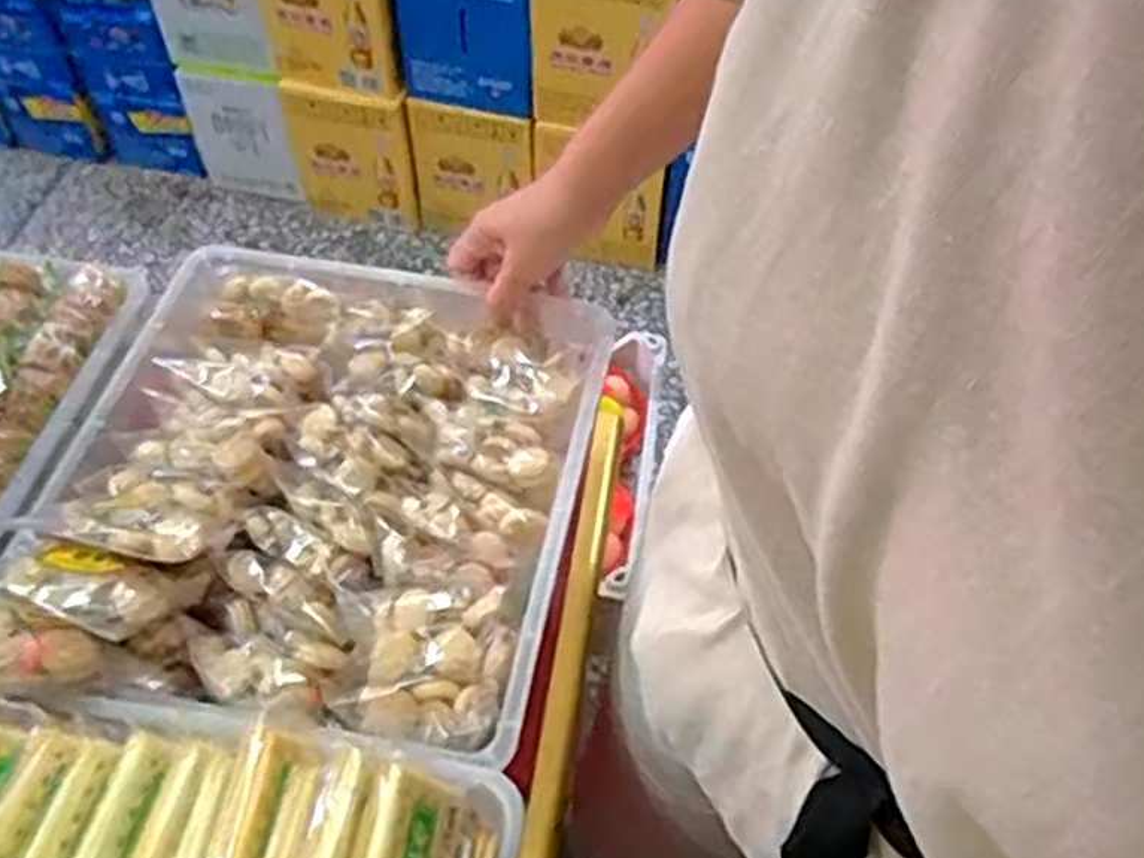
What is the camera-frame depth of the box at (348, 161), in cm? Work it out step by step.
Opposite edges: (348, 92), (348, 217)
True size across the line of sight ≈ 23.2 cm
Size in the image = 217 - 92 = 125 px
Focal length ≈ 990 px
Depth = focal length × true size / size in the image = 990 × 23.2 / 125 = 183.7 cm
